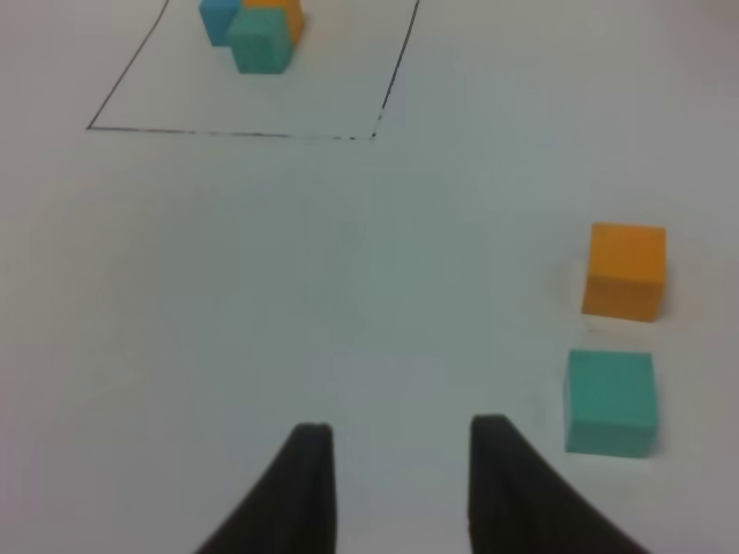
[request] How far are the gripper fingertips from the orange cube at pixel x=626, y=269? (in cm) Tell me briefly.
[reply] 30.4 cm in a straight line.
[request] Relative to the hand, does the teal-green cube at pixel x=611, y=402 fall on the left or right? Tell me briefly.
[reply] Easy: right.
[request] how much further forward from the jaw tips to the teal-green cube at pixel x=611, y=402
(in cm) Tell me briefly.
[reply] Something like 19.2 cm.
